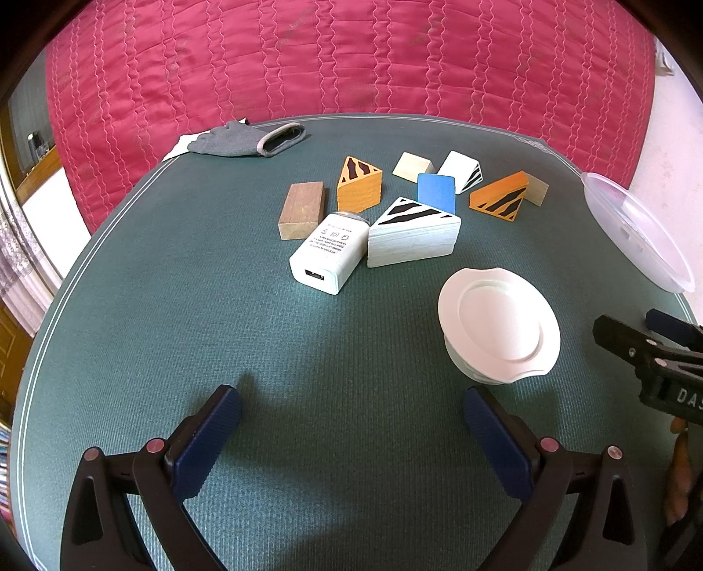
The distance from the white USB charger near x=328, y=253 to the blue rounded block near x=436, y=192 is 10.6 centimetres.
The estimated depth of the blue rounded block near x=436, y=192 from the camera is 18.4 centimetres.
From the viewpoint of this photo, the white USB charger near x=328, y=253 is 13.9 centimetres away.
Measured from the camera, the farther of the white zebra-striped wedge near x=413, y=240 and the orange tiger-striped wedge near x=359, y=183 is the orange tiger-striped wedge.
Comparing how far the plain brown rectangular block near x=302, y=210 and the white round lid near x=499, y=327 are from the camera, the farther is the plain brown rectangular block.
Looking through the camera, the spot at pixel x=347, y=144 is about 29.2 centimetres away.
